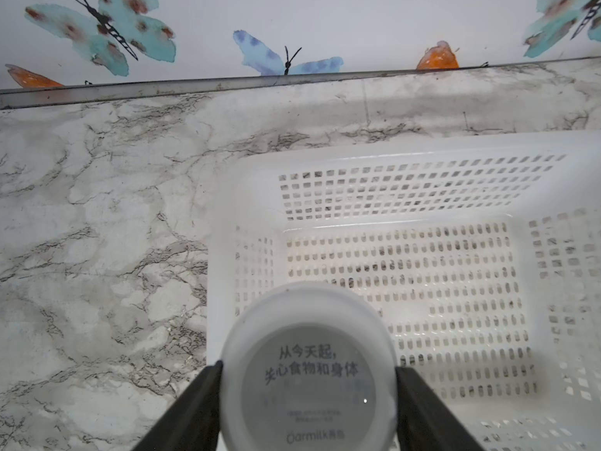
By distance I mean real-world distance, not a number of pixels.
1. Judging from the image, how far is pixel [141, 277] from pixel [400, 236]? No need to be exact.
0.30 m
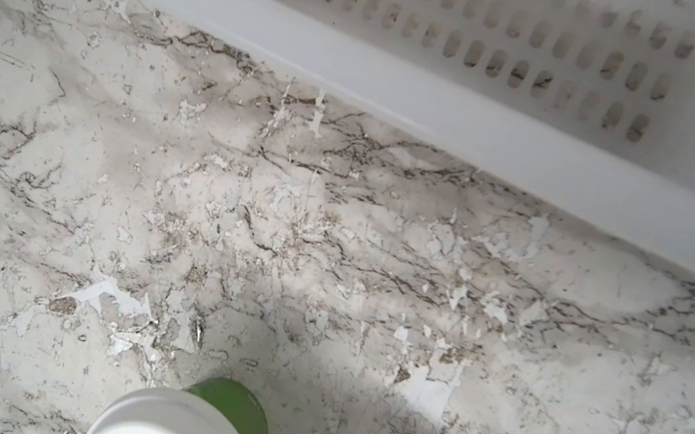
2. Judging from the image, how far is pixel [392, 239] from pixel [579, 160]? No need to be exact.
0.11 m
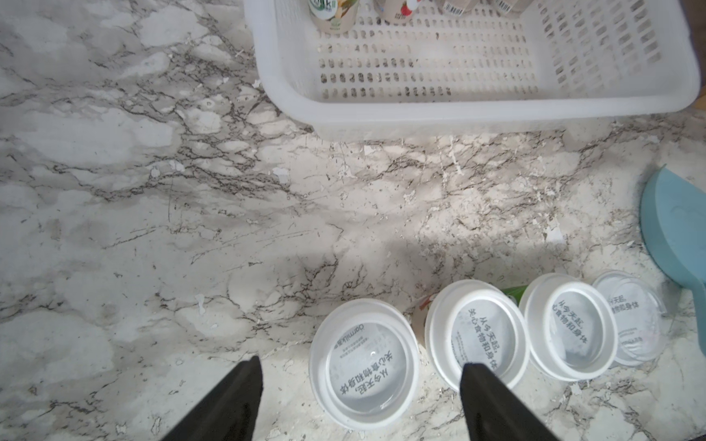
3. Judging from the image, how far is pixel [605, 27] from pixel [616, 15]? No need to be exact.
0.01 m
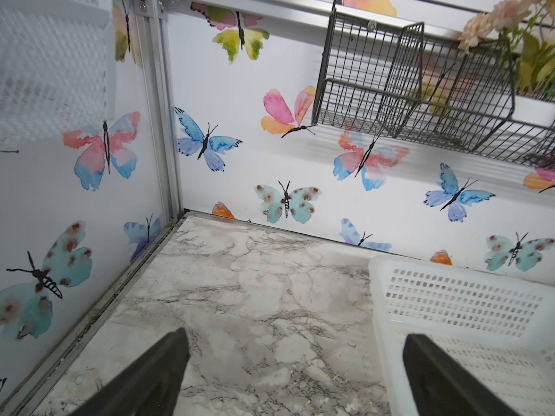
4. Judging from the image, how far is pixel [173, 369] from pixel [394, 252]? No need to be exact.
0.57 m
